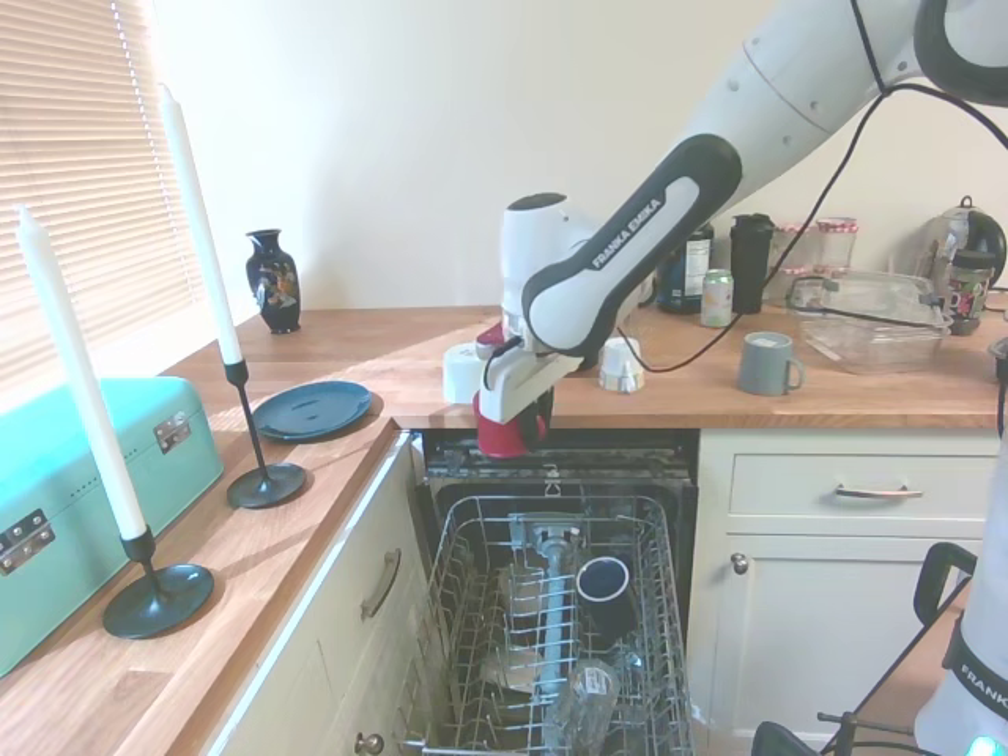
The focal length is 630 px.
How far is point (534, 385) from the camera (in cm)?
80.6
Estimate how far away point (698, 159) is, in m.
0.519
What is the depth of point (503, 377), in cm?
74.6
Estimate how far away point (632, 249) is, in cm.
56.9
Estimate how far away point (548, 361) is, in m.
0.820
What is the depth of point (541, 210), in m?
0.686
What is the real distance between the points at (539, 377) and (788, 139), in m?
0.400
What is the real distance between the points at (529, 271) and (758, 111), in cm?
28.8
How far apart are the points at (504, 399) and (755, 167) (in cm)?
37.4
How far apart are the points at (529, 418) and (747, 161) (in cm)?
44.6
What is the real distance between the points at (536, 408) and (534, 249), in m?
0.233
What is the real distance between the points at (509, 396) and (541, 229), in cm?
20.3
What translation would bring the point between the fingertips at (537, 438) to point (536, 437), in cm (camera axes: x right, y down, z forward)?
-0.3, -0.4, -1.8
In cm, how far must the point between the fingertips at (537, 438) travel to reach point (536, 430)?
3.1
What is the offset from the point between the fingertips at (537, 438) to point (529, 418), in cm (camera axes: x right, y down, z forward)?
-1.3, -3.2, -3.7
